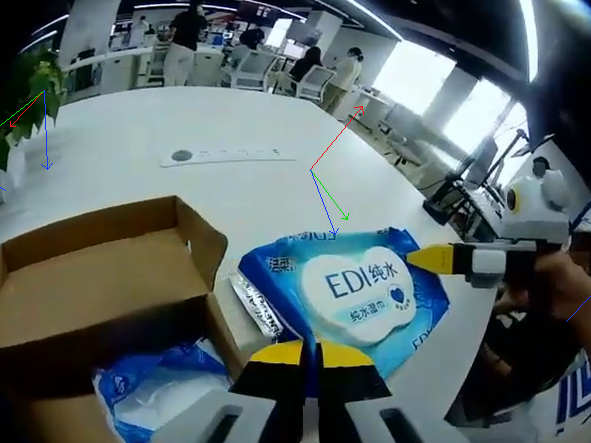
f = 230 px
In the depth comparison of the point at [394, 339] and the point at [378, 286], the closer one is the point at [394, 339].
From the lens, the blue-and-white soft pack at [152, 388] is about 10.2cm away.
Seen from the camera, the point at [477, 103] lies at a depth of 267.7cm.
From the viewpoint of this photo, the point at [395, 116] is 373.6cm away.
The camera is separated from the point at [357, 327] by 12.2cm.
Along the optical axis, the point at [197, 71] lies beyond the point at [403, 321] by 187.8cm.
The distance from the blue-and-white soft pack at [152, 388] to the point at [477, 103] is 488.5cm.
